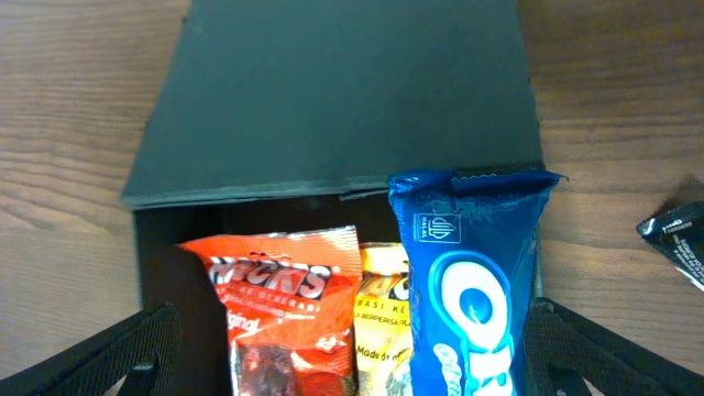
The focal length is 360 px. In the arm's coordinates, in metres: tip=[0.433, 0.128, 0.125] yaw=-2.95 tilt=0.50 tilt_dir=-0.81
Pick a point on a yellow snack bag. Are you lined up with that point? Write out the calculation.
Yellow snack bag: pixel (382, 318)
Where the gripper would land: (399, 265)
Gap right in the image ≈ -0.008 m
Gap up in the image ≈ -0.026 m
Image right, in the arm's axes = (cos(yaw), sin(yaw)) = (cos(-2.95), sin(-2.95)) = (-0.982, -0.190)
Image up, in the arm's axes = (-sin(yaw), cos(yaw)) = (0.190, -0.982)
Move = gap right * image right + gap up * image up = -0.008 * (-0.982, -0.190) + (-0.026) * (0.190, -0.982) = (0.003, 0.027) m
Goal = tip + move = (0.433, 0.128) + (0.003, 0.027) = (0.436, 0.155) m
Length of the move = sqrt(0.003^2 + 0.027^2) = 0.027 m
Lined up (within 0.02 m)? 0.027 >= 0.02, so no
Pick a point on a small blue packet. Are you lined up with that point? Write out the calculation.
Small blue packet: pixel (468, 218)
Where the gripper would land: (399, 265)
Gap right in the image ≈ 0.031 m
Gap up in the image ≈ 0.027 m
Image right, in the arm's axes = (cos(yaw), sin(yaw)) = (cos(-2.95), sin(-2.95)) = (-0.982, -0.190)
Image up, in the arm's axes = (-sin(yaw), cos(yaw)) = (0.190, -0.982)
Move = gap right * image right + gap up * image up = 0.031 * (-0.982, -0.190) + 0.027 * (0.190, -0.982) = (-0.025, -0.032) m
Goal = tip + move = (0.433, 0.128) + (-0.025, -0.032) = (0.408, 0.096) m
Length of the move = sqrt((-0.025)^2 + (-0.032)^2) = 0.041 m
Lined up (within 0.02 m)? 0.041 >= 0.02, so no
